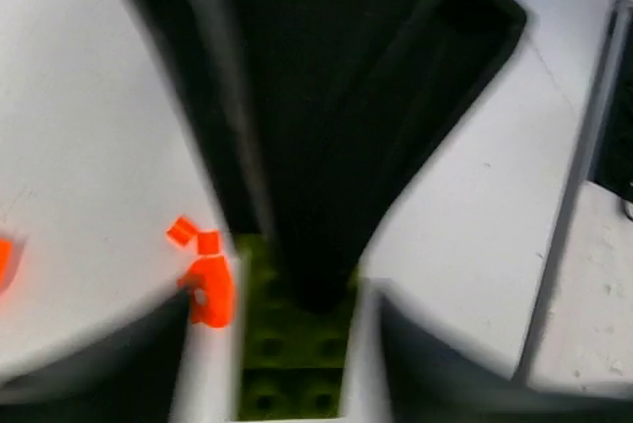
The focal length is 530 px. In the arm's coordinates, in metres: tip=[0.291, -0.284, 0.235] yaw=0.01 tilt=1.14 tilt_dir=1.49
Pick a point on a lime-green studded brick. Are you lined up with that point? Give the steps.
Lime-green studded brick: pixel (294, 347)
Going straight down, the gripper lands at: (281, 285)
Gap right in the picture ~ 0.002 m
Gap up in the picture ~ -0.017 m
Picture right, in the arm's axes = (cos(yaw), sin(yaw)) = (cos(0.01), sin(0.01)) = (1.000, 0.010)
Picture up, in the arm's axes = (-sin(yaw), cos(yaw)) = (-0.010, 1.000)
Move = gap right * picture right + gap up * picture up = 0.002 * (1.000, 0.010) + (-0.017) * (-0.010, 1.000) = (0.002, -0.017) m
Target = tip + move = (0.291, -0.284) + (0.002, -0.017) = (0.293, -0.301) m
Length of the move = sqrt(0.002**2 + (-0.017)**2) = 0.017 m
Lined up (within 0.02 m)? 0.017 < 0.02, so yes
